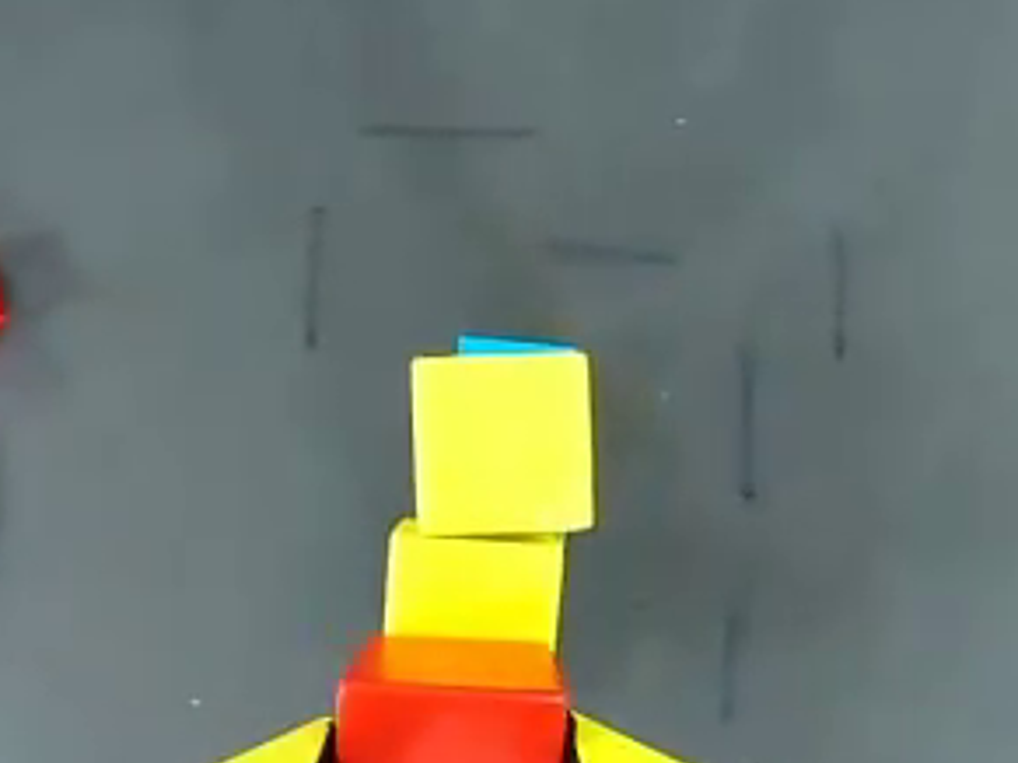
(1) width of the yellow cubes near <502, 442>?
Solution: 1.2 in, roughly.
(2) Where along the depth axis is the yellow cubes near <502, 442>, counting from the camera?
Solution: It's about 4.9 in away.
